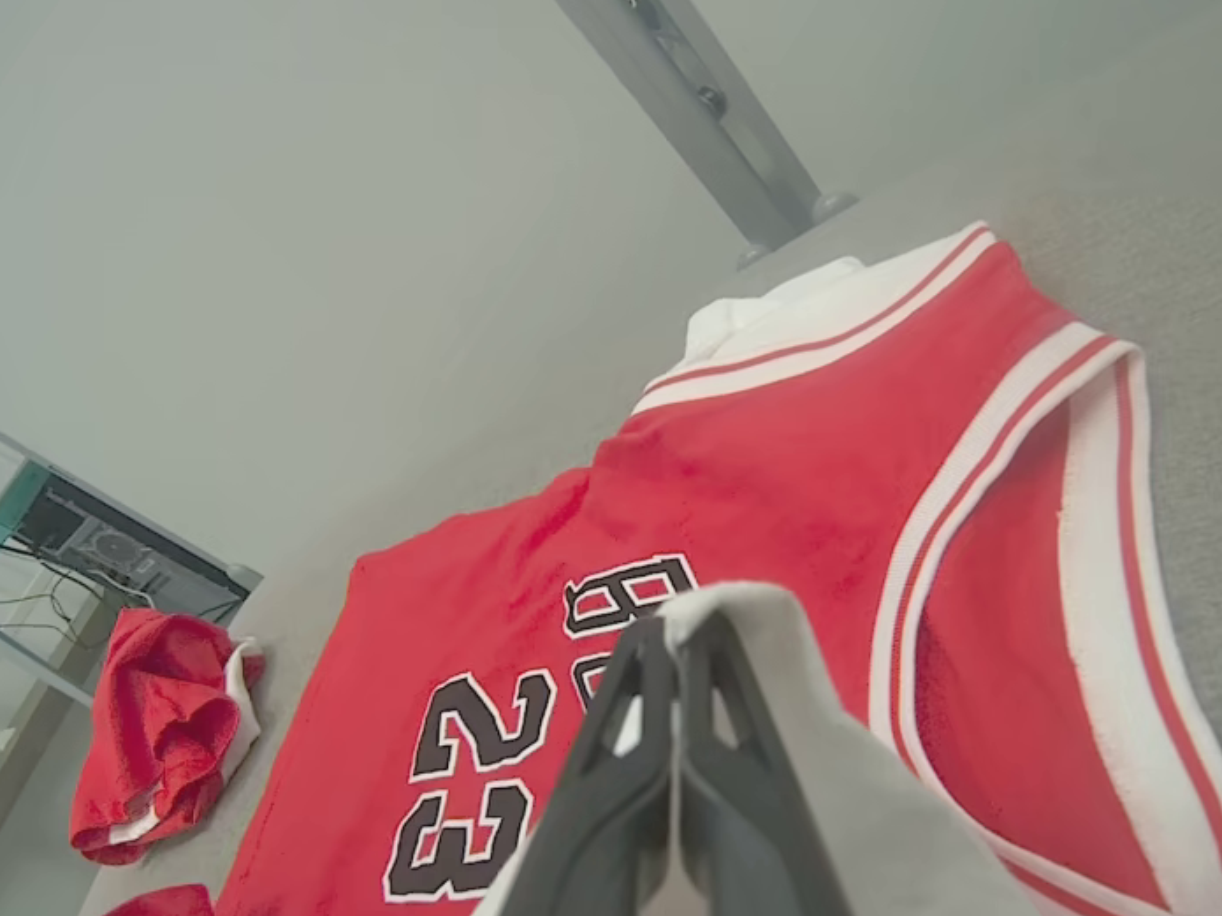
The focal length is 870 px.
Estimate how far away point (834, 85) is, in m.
0.636
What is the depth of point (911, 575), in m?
0.234
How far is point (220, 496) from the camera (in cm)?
104.2
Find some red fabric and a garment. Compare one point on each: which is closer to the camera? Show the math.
Red fabric: at (162, 718), depth: about 44.5 cm
Garment: at (881, 454), depth: about 25.8 cm
Comparison: 25.8 < 44.5
Closer: garment
